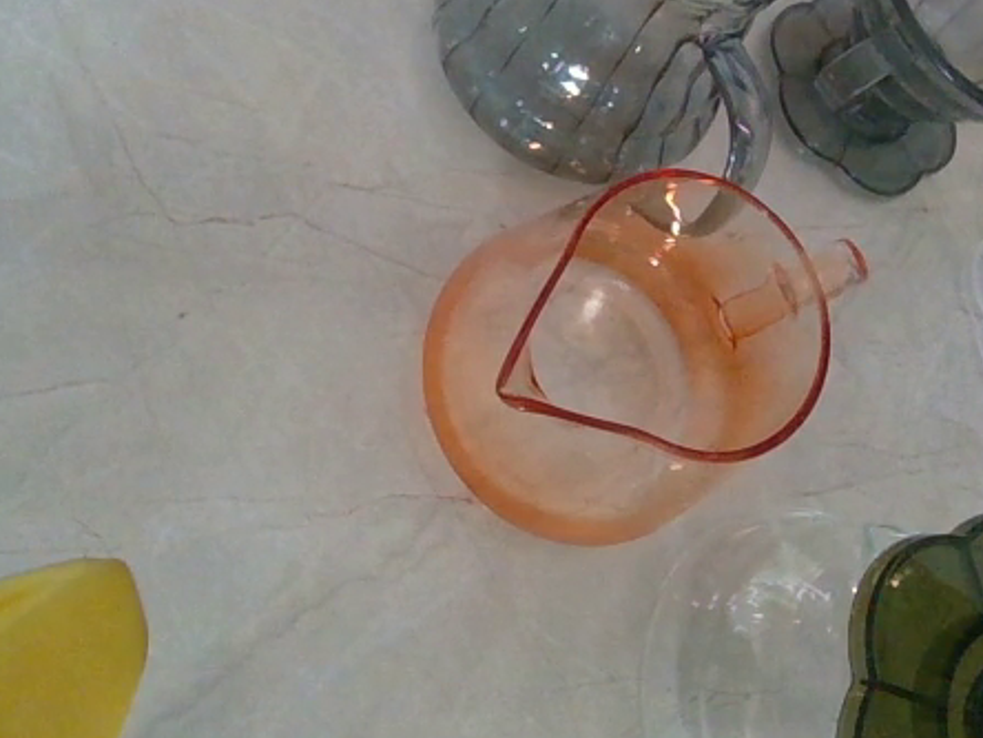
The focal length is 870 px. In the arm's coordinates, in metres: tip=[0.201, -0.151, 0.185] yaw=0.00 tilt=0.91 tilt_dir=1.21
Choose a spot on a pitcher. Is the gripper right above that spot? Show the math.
Pitcher: at (594, 9)
Spot straight below the gripper: (318, 619)
Error right in the image ≈ 0.049 m
Error up in the image ≈ 0.160 m
Image right, in the arm's axes = (cos(yaw), sin(yaw)) = (cos(0.00), sin(0.00)) = (1.000, 0.000)
Image up, in the arm's axes = (-sin(yaw), cos(yaw)) = (0.000, 1.000)
Move = error right × image right + error up × image up = 0.049 × (1.000, 0.000) + 0.160 × (0.000, 1.000) = (0.049, 0.160) m
New position = tip + move = (0.201, -0.151) + (0.049, 0.160) = (0.250, 0.009) m
Length of the move = √(0.049² + 0.160²) = 0.167 m
Lined up (within 0.02 m)? 0.167 ≥ 0.02, so no
